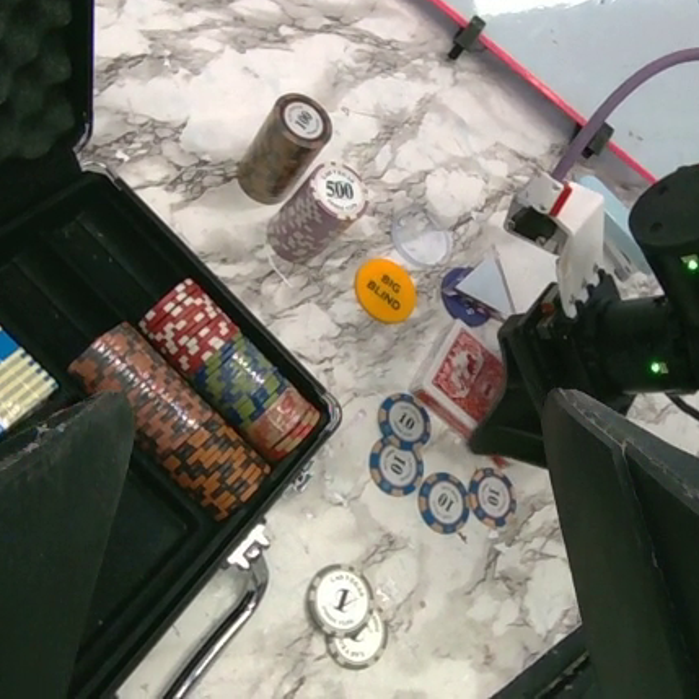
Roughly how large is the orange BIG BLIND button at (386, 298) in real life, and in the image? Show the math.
Physical size ≈ 4.7 cm
Endpoints: (386, 259), (386, 321)
Size in pixels = 321 − 259 = 62 px
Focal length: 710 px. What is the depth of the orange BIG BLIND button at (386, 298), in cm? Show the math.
Depth = focal length × physical size ÷ size in pixels = 710 × 4.7 ÷ 62 = 53.8 cm
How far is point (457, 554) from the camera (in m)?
0.461
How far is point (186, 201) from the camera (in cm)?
45.3
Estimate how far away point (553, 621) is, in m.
0.480
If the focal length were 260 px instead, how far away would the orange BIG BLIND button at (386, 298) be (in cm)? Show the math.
Depth = focal length × physical size ÷ size in pixels = 260 × 4.7 ÷ 62 = 19.7 cm
